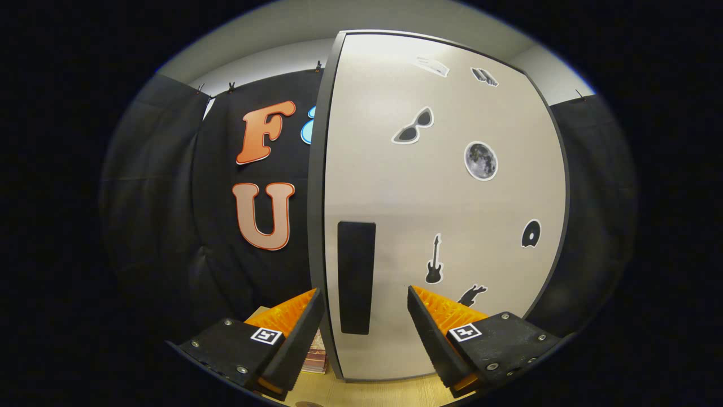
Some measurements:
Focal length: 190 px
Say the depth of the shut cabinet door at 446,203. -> 16.5 cm
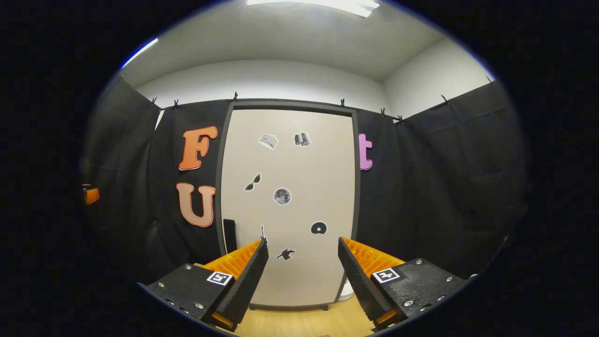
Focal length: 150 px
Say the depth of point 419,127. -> 82.6 cm
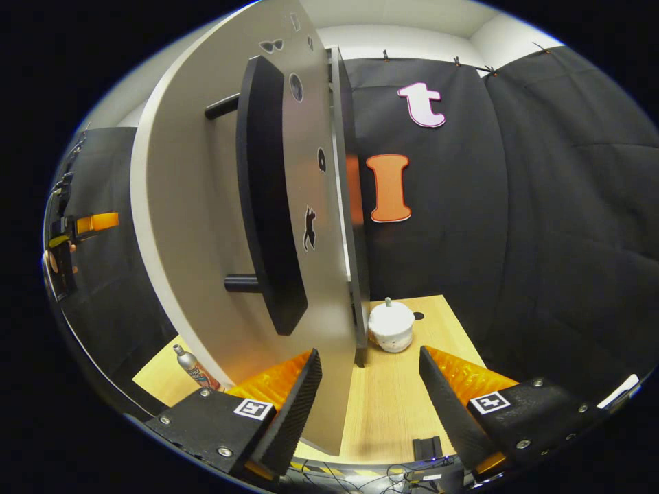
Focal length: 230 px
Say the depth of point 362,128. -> 70.6 cm
